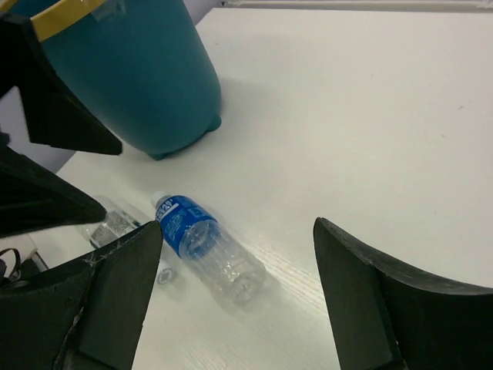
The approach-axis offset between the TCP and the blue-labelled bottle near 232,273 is 8.1cm.
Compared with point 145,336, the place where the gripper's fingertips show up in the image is higher.
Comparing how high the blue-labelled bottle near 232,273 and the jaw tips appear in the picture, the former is lower.
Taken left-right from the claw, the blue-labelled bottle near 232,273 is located 1.4cm left.
